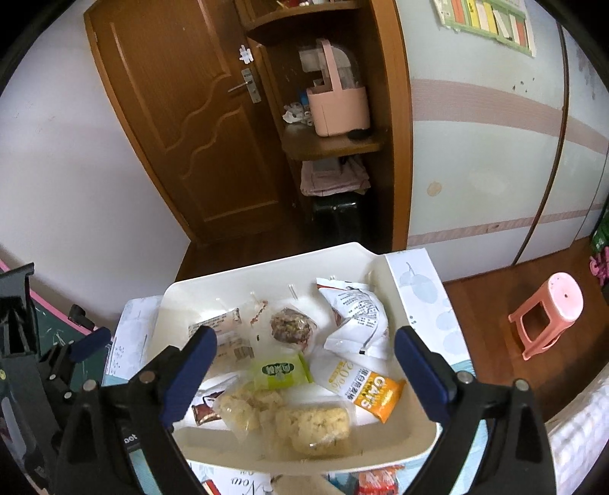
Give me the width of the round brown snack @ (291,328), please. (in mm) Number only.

64

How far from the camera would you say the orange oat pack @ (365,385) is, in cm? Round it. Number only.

22

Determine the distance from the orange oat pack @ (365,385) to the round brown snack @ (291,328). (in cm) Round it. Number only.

12

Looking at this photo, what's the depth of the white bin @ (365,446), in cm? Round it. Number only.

19

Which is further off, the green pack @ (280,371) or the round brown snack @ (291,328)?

round brown snack

